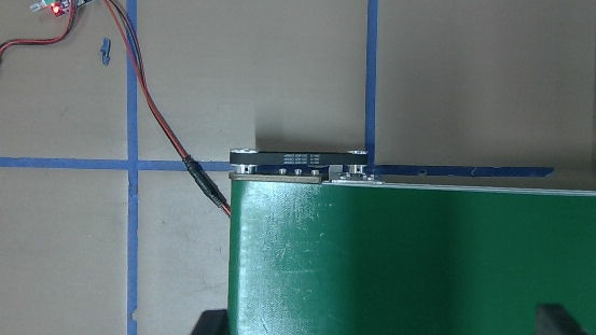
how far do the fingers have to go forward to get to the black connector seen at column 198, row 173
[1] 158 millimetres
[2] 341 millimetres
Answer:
[2]
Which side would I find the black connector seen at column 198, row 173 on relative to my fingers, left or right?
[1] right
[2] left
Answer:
[2]
